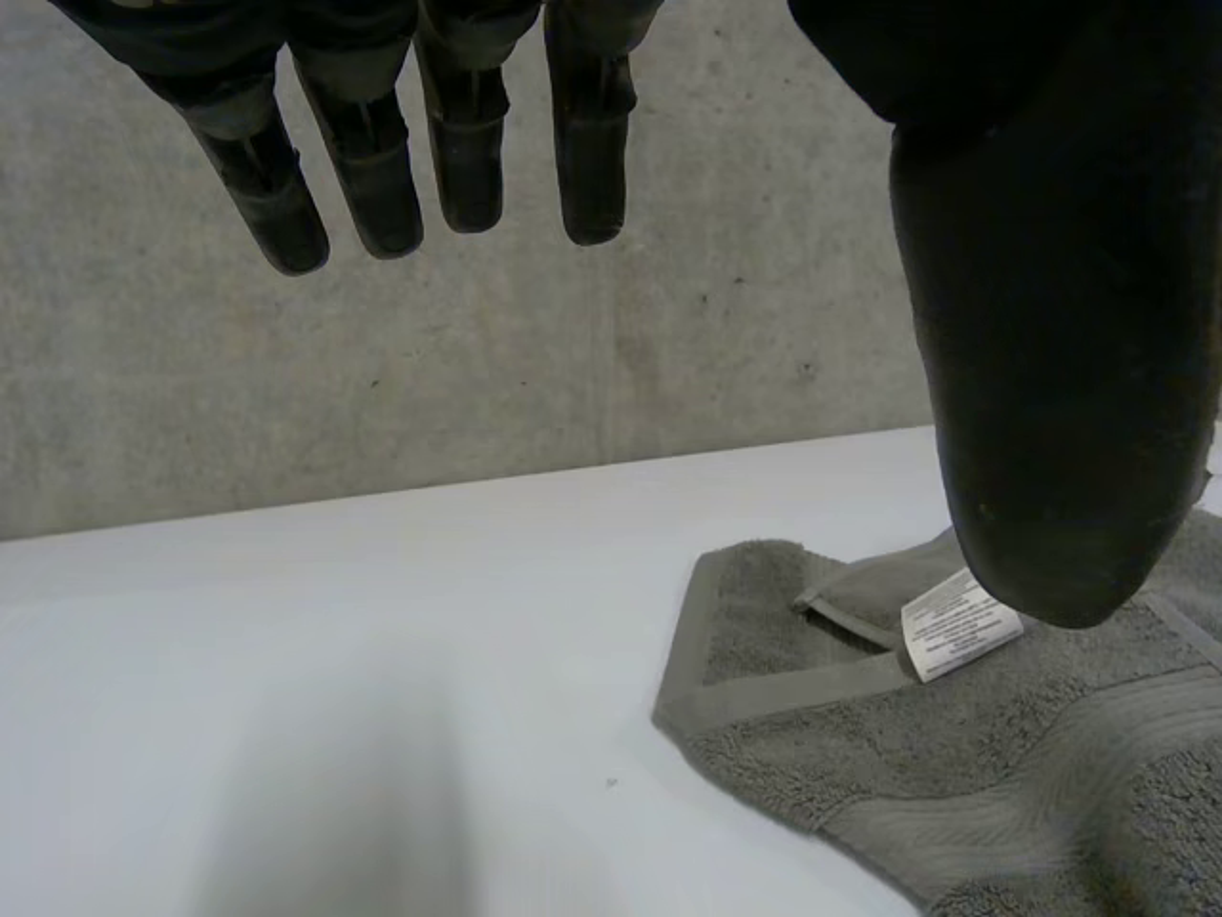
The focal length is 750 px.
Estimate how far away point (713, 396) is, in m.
0.75
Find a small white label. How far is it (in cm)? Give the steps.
Location: (957, 621)
Opposite edges: (936, 586), (975, 659)
Span in pixels = sqrt((975 - 936)^2 + (659 - 586)^2) = 83 px
Actual span: about 3.6 cm
Depth = focal length * actual span / span in pixels = 750 * 3.6 / 83 = 32.5 cm
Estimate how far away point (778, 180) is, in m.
0.70
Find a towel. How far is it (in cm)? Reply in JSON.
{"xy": [1041, 782], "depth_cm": 26.1}
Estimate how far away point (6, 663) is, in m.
0.41
